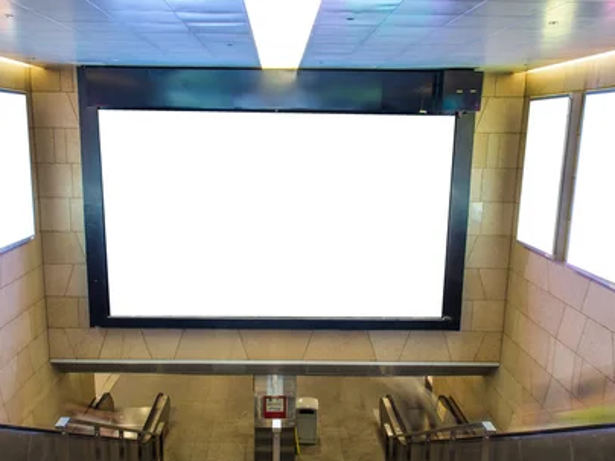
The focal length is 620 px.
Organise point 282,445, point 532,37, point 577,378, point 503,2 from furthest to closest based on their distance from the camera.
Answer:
point 282,445 → point 577,378 → point 532,37 → point 503,2

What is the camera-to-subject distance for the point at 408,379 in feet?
36.0

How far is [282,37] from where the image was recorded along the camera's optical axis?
481cm

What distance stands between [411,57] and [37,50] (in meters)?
3.34

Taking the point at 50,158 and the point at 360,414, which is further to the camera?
the point at 360,414

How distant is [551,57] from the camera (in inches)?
223

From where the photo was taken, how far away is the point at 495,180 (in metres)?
7.28

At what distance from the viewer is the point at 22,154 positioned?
6.55 metres

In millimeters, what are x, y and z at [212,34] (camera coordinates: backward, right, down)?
(-4425, -672, -1380)

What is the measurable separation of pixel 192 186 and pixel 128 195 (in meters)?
0.74

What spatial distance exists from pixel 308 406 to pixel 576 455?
6.03 meters

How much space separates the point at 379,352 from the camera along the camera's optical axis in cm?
757

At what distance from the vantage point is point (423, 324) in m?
7.43

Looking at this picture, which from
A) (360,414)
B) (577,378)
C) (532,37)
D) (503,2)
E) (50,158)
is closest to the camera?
(503,2)

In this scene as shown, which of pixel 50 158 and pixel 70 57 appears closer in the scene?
pixel 70 57

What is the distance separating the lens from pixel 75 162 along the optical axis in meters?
6.98

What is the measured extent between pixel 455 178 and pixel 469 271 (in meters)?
1.13

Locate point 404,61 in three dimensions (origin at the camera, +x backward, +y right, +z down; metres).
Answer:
(-6.14, 0.93, -1.63)

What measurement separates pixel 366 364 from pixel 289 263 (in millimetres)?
1558

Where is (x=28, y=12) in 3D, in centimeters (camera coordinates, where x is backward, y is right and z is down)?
(-357, -160, -125)

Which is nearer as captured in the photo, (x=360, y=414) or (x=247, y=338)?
(x=247, y=338)

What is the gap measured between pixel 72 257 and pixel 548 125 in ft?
17.8

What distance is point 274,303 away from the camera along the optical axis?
7.40 metres
